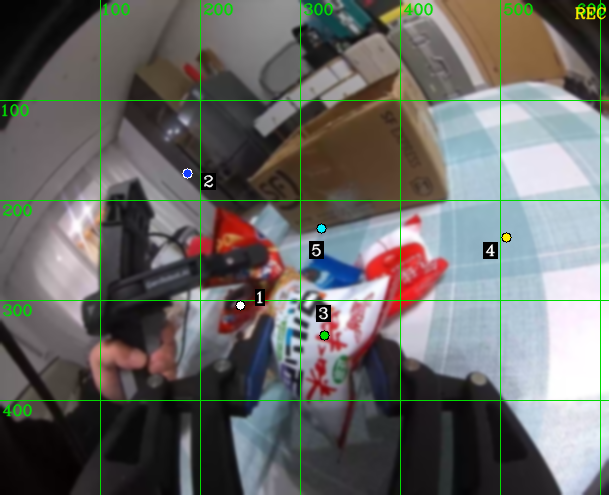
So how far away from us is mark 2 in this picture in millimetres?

2961 millimeters

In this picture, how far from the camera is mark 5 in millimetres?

316 millimeters

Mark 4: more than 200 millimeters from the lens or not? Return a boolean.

False

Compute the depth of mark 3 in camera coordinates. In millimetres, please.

95 millimeters

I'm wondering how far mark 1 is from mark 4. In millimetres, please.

249 millimeters

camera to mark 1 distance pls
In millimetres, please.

230 millimeters

